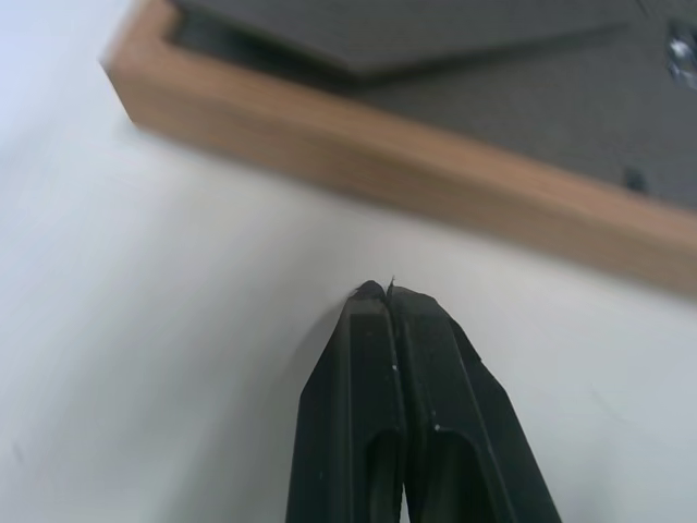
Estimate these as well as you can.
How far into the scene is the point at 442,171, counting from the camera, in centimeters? 9.2 centimeters, roughly.
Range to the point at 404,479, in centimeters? Roughly 6.2 centimeters.
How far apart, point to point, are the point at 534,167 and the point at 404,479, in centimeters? It comes to 7.0 centimeters.
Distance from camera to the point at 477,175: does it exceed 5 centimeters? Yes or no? yes
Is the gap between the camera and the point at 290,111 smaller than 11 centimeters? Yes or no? yes
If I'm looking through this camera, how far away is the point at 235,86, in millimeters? It's roughly 89 millimeters from the lens.
